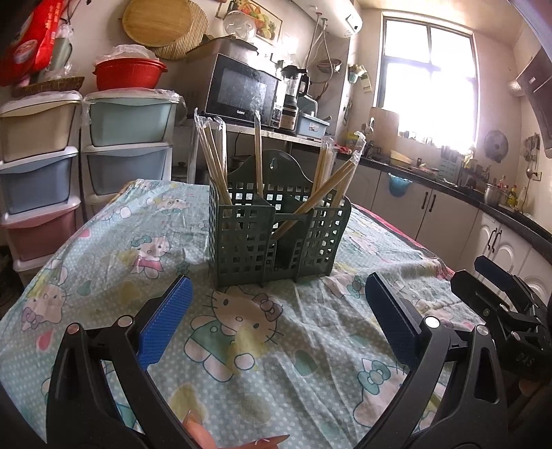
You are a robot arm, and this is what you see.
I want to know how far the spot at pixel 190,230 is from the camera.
36 cm, roughly.

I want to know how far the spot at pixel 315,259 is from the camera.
29 cm, roughly.

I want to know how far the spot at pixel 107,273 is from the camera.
20 cm, roughly.

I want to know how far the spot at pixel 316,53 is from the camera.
149 cm, roughly.

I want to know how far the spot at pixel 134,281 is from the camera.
21 cm, roughly.

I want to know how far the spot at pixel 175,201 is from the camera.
48 cm, roughly.

